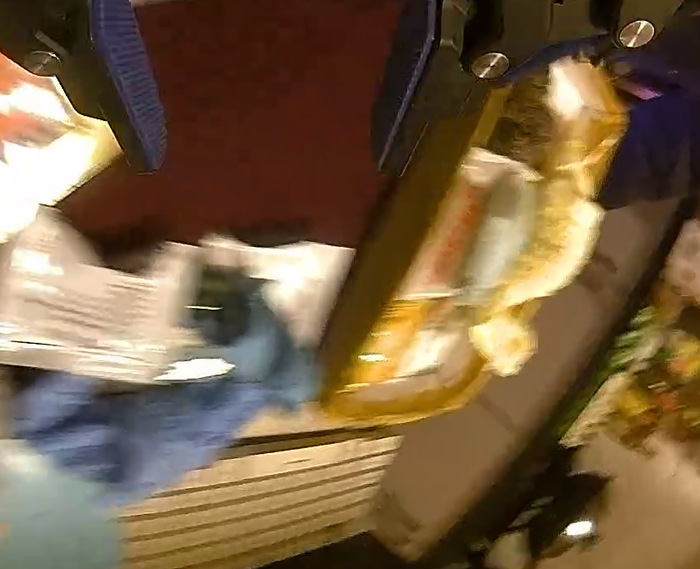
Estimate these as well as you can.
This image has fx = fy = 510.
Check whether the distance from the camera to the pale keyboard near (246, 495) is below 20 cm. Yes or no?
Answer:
No
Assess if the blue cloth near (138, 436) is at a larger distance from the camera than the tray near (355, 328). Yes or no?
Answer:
No
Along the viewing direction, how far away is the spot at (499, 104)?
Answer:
24.7 cm
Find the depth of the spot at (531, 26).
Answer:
6.9 cm
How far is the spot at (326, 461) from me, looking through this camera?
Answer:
34.7 cm
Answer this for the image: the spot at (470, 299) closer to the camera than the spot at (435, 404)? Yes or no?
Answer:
Yes
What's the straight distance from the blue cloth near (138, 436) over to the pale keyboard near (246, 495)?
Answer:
13.1 cm
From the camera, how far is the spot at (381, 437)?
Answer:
39.2 cm
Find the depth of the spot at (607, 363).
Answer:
91.6 cm
